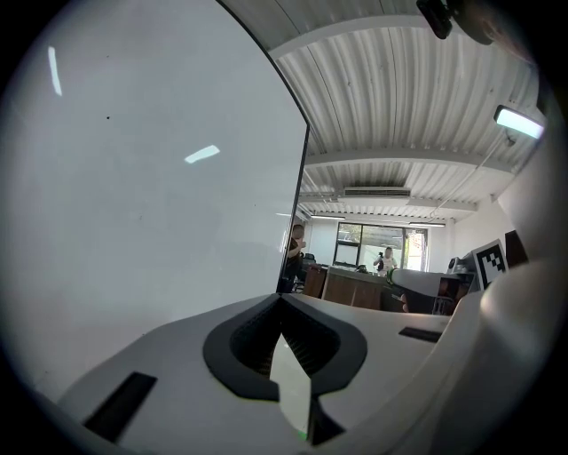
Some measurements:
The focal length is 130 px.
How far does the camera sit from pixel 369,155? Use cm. 174.3 cm.
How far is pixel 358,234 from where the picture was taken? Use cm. 427.3 cm.
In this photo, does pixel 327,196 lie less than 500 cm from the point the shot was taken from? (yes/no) Yes.
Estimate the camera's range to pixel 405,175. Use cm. 201.2 cm.
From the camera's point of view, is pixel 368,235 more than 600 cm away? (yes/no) No.
